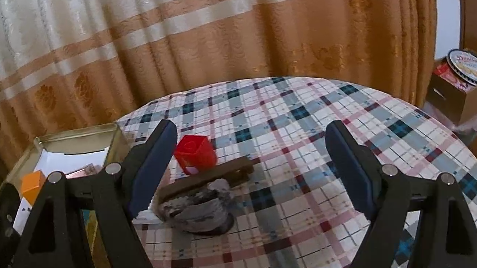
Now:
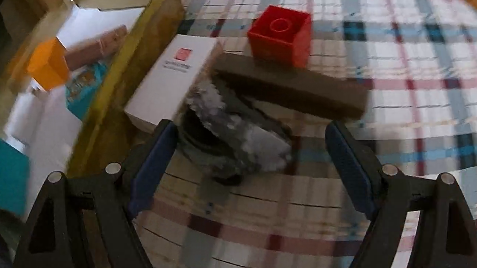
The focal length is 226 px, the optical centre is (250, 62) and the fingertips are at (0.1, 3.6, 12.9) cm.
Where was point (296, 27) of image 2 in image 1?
[200, 144]
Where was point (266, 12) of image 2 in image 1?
[182, 139]
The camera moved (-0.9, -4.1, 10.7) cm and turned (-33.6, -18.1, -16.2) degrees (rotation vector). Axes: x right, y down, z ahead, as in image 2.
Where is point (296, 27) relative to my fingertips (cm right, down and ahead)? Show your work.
In image 1: (200, 144)
Lens distortion: too large to triangulate
Depth by eye: about 13.9 cm
Right of the camera = (x - centre x) * depth / focal length = (296 - 250) * 13.9 / 226 = 2.8 cm
Down from the camera = (y - centre y) * depth / focal length = (27 - 62) * 13.9 / 226 = -2.2 cm
Offset = (right, down, depth) - fingertips = (2.8, -2.2, 13.9) - (0.1, 3.6, 12.9) = (2.7, -5.8, 1.0) cm
Between the fingers? no
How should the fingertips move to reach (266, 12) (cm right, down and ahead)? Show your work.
In image 1: (182, 139)
Lens distortion: too large to triangulate
Depth by eye: about 14.6 cm
Right of the camera = (x - centre x) * depth / focal length = (266 - 250) * 14.6 / 226 = 1.0 cm
Down from the camera = (y - centre y) * depth / focal length = (12 - 62) * 14.6 / 226 = -3.2 cm
Offset = (right, down, depth) - fingertips = (1.0, -3.2, 14.6) - (0.1, 3.6, 12.9) = (0.9, -6.8, 1.7) cm
Between the fingers? no
